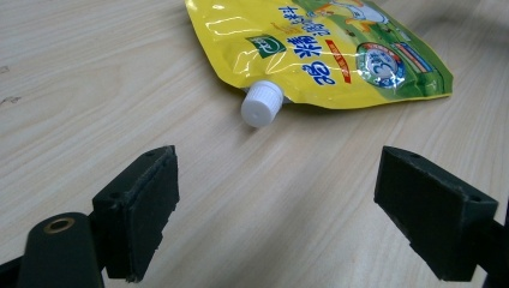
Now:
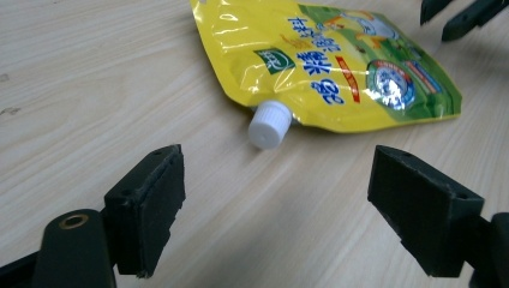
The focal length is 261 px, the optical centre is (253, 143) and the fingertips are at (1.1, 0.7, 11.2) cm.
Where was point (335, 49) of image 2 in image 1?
[325, 34]
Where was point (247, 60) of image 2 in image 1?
[239, 47]
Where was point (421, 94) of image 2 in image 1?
[412, 73]
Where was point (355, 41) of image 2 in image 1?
[345, 25]
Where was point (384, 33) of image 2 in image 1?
[374, 17]
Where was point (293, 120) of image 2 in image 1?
[285, 99]
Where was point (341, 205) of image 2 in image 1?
[335, 180]
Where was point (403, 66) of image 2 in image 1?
[393, 48]
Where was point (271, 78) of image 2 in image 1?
[263, 62]
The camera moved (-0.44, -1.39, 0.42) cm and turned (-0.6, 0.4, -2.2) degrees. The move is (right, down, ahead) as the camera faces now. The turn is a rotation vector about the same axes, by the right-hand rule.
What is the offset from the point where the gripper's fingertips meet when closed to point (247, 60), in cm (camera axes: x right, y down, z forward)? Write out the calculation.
Same point in image 1: (239, 47)
Lens distortion: small
Without the rotation = (239, 47) rotated by (0.6, -0.4, 2.2) degrees = (241, 43)
Disparity in y = 43 − 60 = -17 px
Pixels from centre = 43 − 143 = -100 px
Depth = (focal length × move down − pixels from centre × move ahead) / disparity = (261 × (-1.39) − (-100) × 0.42) / (-17) = (-362.79 − (-42)) / (-17) = -320.79 / (-17) = 18.9 cm
Right of the camera = (x − centre x) × depth / focal length = (247 − 253) × 18.9 / 261 = -0.4 cm
Down from the camera = (y − centre y) × depth / focal length = (60 − 143) × 18.9 / 261 = -6.0 cm
From the fingertips = (right, down, depth) − fingertips = (-0.4, -6.0, 18.9) − (1.1, 0.7, 11.2) = (-1.5, -6.7, 7.7) cm
If I closed now, would that point be between the fingertips? no
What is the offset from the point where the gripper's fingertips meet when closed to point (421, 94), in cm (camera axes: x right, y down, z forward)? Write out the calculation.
Same point in image 1: (412, 73)
Lens distortion: small
Without the rotation = (412, 73) rotated by (0.6, -0.4, 2.2) degrees = (413, 76)
Disparity in y = 76 − 94 = -18 px
Pixels from centre = 76 − 143 = -67 px
Depth = (focal length × move down − pixels from centre × move ahead) / disparity = (261 × (-1.39) − (-67) × 0.42) / (-18) = (-362.79 − (-28.14)) / (-18) = -334.65 / (-18) = 18.6 cm
Right of the camera ≈ 12.2 cm
Down from the camera ≈ -3.6 cm
From the fingertips = (right, down, depth) − fingertips = (12.2, -3.6, 18.6) − (1.1, 0.7, 11.2) = (11.1, -4.3, 7.4) cm
If I closed now, would that point be between the fingertips? no
